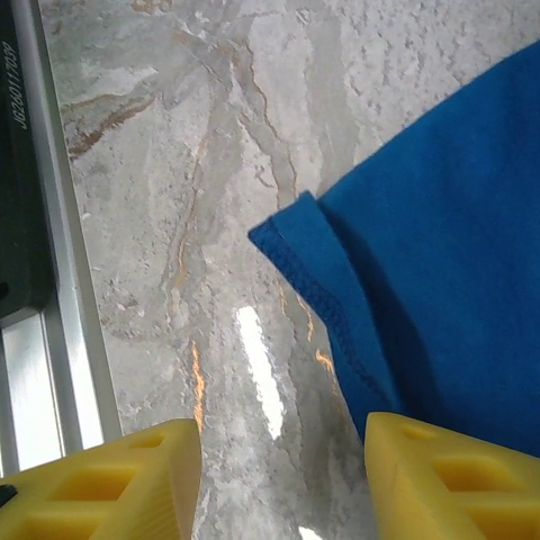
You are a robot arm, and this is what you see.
(1) What's the approach-axis offset to the fabric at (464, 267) from the fingertips?
[A] 0.034 meters
[B] 0.051 meters
[C] 0.077 meters
[D] 0.022 meters
Solution: [A]
(2) Which horizontal and vertical shift centers the end effector on the fabric?
[A] left: 0.048 meters; up: 0.024 meters
[B] right: 0.048 meters; down: 0.024 meters
[C] right: 0.048 meters; up: 0.024 meters
[D] left: 0.048 meters; down: 0.024 meters
Solution: [C]
